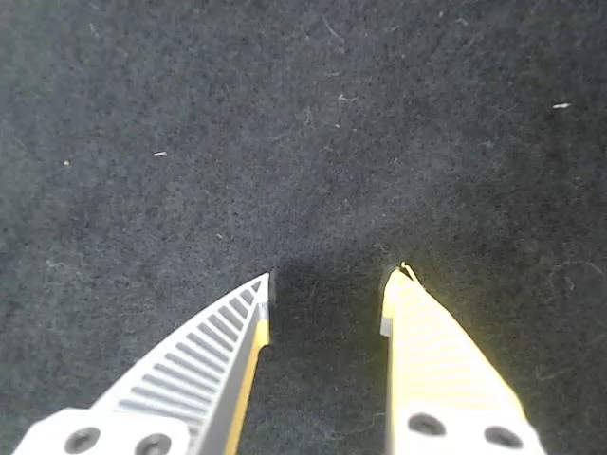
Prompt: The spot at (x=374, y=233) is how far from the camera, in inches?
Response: That's 4.9 inches.

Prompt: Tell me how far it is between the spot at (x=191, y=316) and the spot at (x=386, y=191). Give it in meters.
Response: Straight line: 0.068 meters.

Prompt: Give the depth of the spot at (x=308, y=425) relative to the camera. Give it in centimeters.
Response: It's roughly 13.5 centimeters from the lens.

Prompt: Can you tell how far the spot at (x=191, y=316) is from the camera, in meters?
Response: I'd say 0.129 meters.

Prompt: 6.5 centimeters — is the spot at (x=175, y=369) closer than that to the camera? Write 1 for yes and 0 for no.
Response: 0

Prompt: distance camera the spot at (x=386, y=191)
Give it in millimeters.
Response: Approximately 124 millimeters.

